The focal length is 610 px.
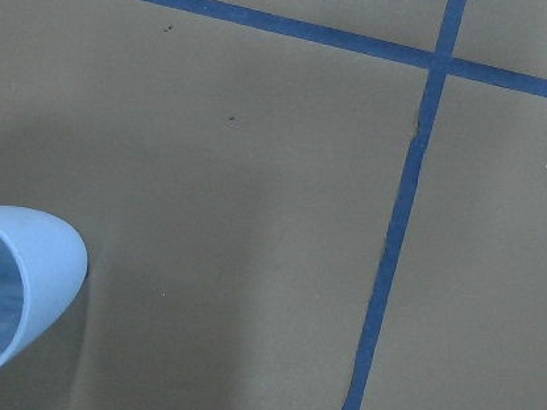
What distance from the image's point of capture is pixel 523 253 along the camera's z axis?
13.87 inches

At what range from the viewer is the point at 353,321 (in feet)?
1.182

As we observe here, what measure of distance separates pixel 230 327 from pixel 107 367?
7.8cm

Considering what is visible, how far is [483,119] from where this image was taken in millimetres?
349

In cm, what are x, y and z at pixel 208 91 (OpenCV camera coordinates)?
(-3.8, -6.7, 35.6)

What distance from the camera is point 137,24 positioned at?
0.356 metres

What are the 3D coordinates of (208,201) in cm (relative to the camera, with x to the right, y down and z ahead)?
(-3.8, -0.2, 36.1)

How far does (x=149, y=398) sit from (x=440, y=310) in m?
0.179

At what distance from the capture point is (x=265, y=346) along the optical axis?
0.364m

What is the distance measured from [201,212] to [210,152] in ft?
0.119

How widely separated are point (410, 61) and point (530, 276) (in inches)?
5.58

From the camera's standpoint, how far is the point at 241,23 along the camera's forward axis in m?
0.352

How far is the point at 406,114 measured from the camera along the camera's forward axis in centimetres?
35.1

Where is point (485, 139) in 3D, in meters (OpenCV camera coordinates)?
(0.122, -0.038, 0.349)

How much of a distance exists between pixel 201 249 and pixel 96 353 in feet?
0.291

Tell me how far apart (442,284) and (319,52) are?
15.2cm

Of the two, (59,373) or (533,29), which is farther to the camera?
(59,373)

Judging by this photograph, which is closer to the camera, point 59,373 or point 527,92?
point 527,92

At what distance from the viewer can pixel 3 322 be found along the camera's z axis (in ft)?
1.122

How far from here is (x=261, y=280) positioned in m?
0.362
